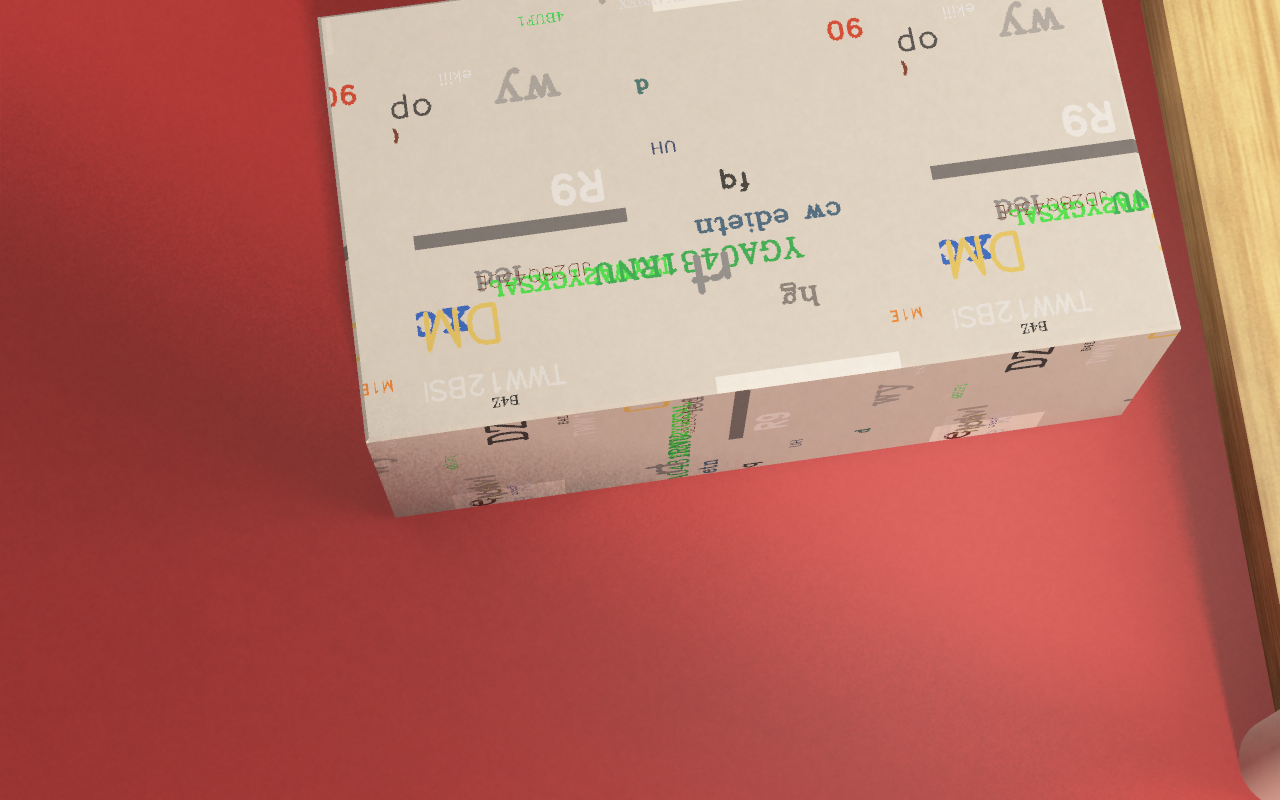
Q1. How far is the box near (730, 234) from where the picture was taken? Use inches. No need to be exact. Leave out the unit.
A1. 18

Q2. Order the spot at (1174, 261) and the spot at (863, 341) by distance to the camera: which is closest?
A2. spot at (863, 341)

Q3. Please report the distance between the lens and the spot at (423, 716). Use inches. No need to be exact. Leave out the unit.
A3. 19

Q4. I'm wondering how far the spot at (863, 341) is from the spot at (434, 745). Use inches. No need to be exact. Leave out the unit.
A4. 5

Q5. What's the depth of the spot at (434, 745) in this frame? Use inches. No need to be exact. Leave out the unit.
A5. 19

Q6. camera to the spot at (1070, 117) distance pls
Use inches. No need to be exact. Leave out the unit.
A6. 18

